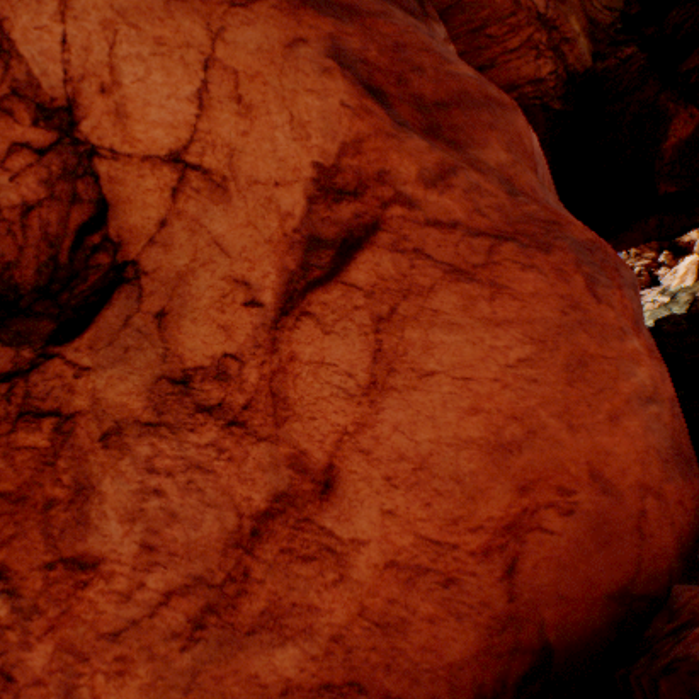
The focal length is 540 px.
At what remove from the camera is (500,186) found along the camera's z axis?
29.6ft

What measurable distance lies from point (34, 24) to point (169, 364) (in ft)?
17.4

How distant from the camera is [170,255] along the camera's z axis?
7.00 meters

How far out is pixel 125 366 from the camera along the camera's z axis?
6.10 meters

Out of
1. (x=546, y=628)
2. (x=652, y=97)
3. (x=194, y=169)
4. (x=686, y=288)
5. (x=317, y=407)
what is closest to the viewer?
(x=317, y=407)

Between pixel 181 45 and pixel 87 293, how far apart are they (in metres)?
3.74

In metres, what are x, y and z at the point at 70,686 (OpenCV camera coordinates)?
(-2.68, 3.25, 4.75)

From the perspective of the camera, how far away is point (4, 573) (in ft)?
16.3

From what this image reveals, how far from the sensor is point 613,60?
19.7 m

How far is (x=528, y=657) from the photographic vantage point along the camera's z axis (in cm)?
661

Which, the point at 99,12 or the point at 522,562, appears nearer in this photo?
the point at 522,562

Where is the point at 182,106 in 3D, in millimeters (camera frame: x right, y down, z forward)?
(-2309, -3311, 7400)

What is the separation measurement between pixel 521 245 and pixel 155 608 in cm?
686

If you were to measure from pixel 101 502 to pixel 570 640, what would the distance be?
5904mm

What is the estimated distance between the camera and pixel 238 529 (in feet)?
18.6

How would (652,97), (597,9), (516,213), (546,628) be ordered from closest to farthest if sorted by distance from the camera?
(546,628) < (516,213) < (652,97) < (597,9)

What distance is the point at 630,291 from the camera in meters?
9.25

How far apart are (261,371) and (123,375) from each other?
1.61m

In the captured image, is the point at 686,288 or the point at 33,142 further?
the point at 686,288

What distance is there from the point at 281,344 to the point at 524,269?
3.79 meters

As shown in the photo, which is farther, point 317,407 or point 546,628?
point 546,628

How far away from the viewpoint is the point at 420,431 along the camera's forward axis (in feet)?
21.8

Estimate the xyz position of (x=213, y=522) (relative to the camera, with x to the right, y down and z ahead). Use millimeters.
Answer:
(-1471, 1874, 5608)
